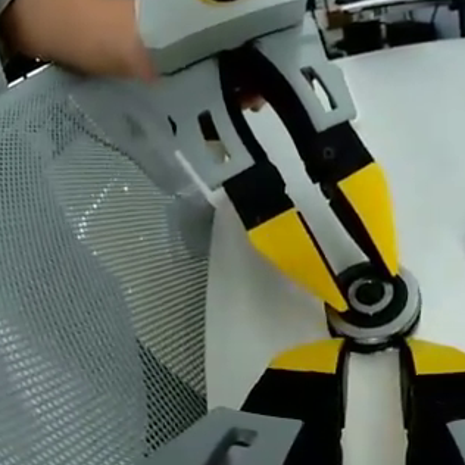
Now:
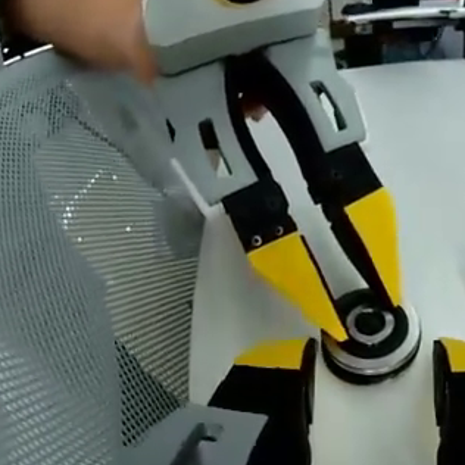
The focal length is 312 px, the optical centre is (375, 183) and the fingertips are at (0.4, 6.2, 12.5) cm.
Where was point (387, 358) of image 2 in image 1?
[388, 326]
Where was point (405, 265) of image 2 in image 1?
[400, 235]
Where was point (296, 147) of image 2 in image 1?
[293, 132]
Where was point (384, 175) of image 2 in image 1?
[382, 153]
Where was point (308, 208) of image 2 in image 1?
[306, 187]
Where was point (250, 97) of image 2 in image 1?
[248, 90]
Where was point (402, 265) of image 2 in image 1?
[398, 236]
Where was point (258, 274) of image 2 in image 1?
[259, 252]
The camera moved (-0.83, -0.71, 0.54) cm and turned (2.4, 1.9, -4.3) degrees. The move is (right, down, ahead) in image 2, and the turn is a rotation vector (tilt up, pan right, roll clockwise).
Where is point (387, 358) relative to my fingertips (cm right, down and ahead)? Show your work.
In image 1: (388, 326)
Lens distortion: too large to triangulate
Depth by eye: about 10.5 cm
Right of the camera: about 0.4 cm
Down from the camera: about 6.6 cm
Offset = (right, down, depth) - fingertips = (0.4, 6.6, 10.5) - (0.4, 6.2, 12.5) = (0.0, 0.4, -2.0) cm
Is that point where the fingertips would close? yes
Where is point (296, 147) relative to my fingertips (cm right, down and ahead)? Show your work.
In image 1: (293, 132)
Lens distortion: too large to triangulate
Depth by eye: about 13.4 cm
Right of the camera = (x - centre x) * depth / focal length = (296 - 375) * 13.4 / 312 = -3.4 cm
Down from the camera = (y - centre y) * depth / focal length = (147 - 183) * 13.4 / 312 = -1.5 cm
Offset = (right, down, depth) - fingertips = (-3.4, -1.5, 13.4) - (0.4, 6.2, 12.5) = (-3.8, -7.7, 0.9) cm
Is that point where the fingertips would close? no
